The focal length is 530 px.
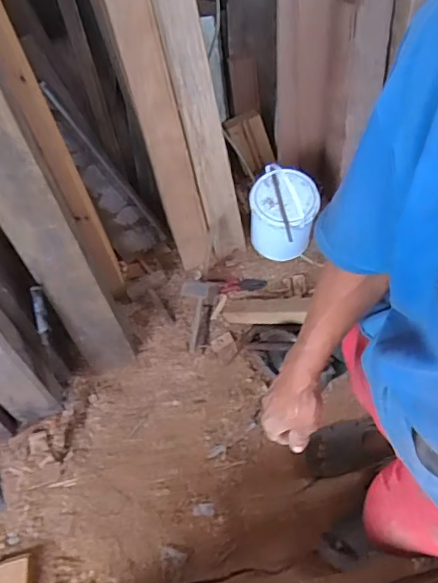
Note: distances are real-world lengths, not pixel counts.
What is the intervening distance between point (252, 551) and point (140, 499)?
29.9 cm

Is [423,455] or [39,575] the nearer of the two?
[423,455]

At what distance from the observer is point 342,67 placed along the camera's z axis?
143.2 cm

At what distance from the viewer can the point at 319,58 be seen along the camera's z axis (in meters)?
1.414

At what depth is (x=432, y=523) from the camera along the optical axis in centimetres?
67.2

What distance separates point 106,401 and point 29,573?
1.352 ft

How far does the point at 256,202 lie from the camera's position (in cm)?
139.5

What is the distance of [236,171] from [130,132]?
0.331 metres

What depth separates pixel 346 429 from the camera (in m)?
1.303

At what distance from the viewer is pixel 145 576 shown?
1.228 meters

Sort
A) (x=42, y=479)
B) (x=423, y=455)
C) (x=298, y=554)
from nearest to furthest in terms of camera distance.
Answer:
(x=423, y=455) < (x=298, y=554) < (x=42, y=479)

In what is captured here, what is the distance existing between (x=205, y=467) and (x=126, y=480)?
19.7cm

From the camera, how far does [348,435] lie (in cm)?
129.5

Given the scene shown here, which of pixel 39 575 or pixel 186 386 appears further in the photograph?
pixel 186 386

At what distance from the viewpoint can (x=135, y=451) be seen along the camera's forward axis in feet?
4.496

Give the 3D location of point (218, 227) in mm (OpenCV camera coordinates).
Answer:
(4, -180, 1480)

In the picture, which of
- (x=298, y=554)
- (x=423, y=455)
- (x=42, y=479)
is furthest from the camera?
(x=42, y=479)

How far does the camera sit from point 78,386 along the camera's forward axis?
144.0cm

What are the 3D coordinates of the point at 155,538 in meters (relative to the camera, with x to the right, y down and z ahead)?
(-0.145, 0.586, 1.271)

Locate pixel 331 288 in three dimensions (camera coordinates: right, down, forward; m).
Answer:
(0.118, -0.003, 0.536)

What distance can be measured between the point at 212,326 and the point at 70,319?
0.389m

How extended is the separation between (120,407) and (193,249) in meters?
0.467

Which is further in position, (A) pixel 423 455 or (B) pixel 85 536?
(B) pixel 85 536
